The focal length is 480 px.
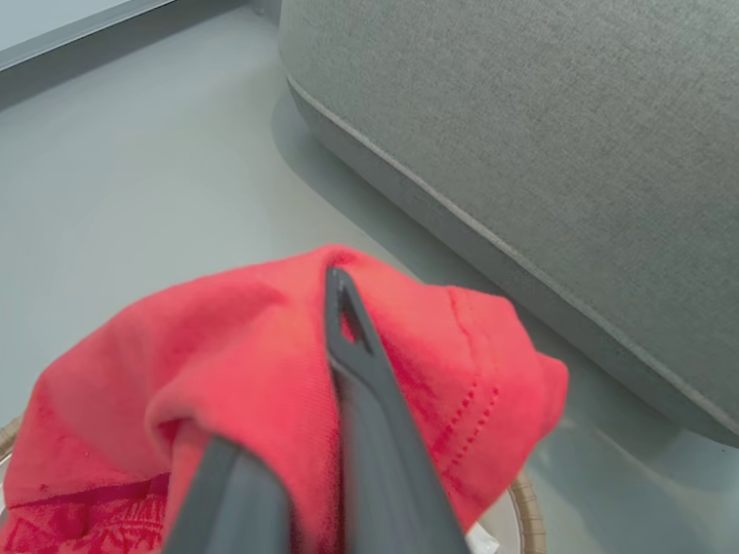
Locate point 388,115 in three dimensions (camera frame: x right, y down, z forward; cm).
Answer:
(1.5, -13.0, 38.0)

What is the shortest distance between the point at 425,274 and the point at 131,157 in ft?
1.111

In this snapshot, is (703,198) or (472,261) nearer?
(703,198)

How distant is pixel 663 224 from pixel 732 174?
44 millimetres

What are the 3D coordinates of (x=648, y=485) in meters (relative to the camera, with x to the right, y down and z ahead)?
(0.244, 0.183, 0.450)

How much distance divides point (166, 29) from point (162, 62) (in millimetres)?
71

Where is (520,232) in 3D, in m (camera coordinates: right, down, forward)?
(0.112, -0.034, 0.369)

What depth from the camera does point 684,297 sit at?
317mm

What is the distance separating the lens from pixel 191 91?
0.550 metres

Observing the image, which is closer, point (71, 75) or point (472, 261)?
point (472, 261)

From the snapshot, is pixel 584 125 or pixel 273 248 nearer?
pixel 584 125

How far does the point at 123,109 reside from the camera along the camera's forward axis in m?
0.509

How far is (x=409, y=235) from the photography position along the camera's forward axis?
515mm

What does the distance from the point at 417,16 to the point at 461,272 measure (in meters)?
0.263

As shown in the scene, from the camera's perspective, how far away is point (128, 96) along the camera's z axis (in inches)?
20.51

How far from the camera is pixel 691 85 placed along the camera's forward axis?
25.6 cm

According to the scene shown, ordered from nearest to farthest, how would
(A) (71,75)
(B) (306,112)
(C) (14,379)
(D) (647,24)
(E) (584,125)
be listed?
1. (D) (647,24)
2. (E) (584,125)
3. (C) (14,379)
4. (B) (306,112)
5. (A) (71,75)

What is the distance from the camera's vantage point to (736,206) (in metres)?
0.272

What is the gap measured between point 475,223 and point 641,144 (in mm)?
133

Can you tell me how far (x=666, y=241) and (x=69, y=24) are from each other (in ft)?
1.905

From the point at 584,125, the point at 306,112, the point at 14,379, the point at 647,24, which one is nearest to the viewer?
the point at 647,24

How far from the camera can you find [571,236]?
0.343 metres

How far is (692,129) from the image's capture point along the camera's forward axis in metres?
0.265
